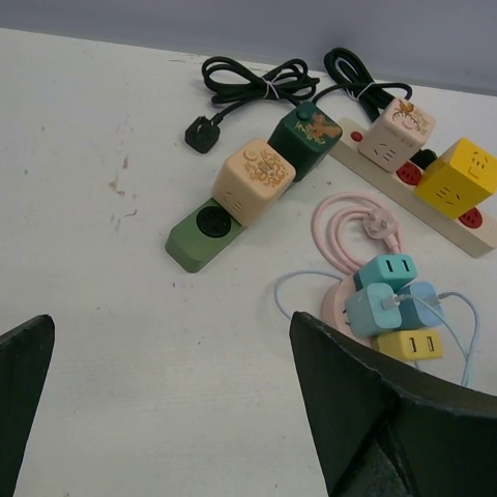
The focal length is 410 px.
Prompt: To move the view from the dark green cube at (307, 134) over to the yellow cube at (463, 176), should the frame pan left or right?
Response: Right

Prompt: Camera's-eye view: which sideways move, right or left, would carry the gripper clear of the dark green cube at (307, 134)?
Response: Left

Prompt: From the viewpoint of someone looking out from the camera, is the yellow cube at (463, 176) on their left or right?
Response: Right

